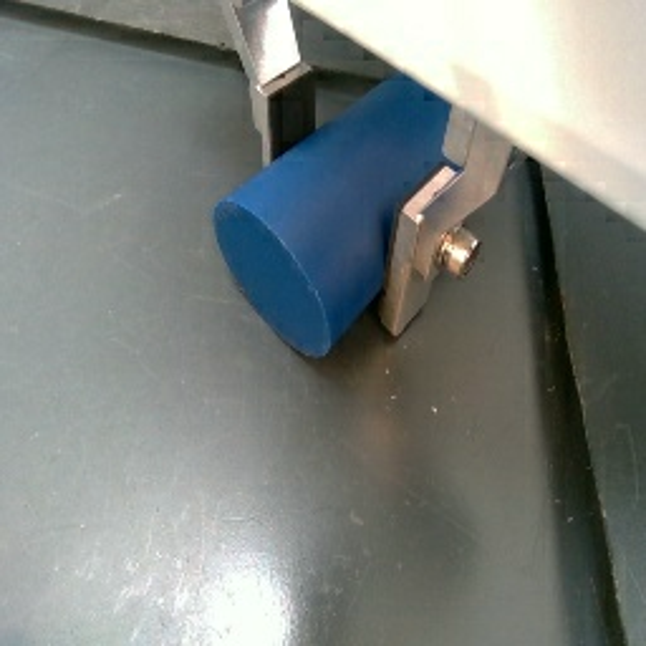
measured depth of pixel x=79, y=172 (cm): 17
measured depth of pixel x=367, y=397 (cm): 13
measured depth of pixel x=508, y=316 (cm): 14
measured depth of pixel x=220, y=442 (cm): 12
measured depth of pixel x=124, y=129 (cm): 18
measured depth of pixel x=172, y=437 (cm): 12
